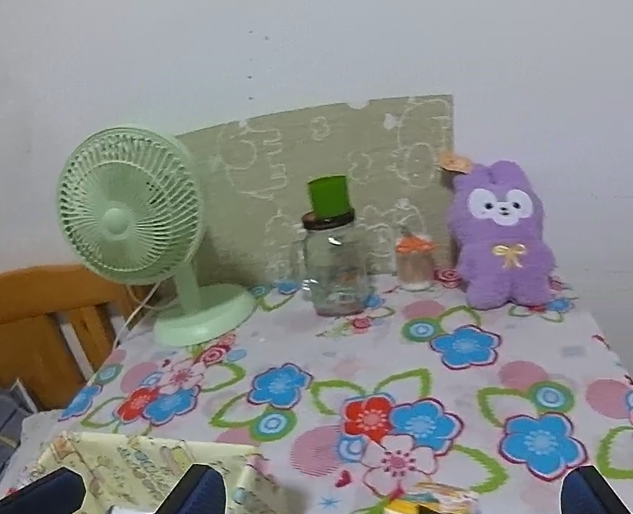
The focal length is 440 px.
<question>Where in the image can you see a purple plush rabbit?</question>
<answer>(499, 234)</answer>
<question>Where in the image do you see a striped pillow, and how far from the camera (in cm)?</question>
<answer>not in frame</answer>
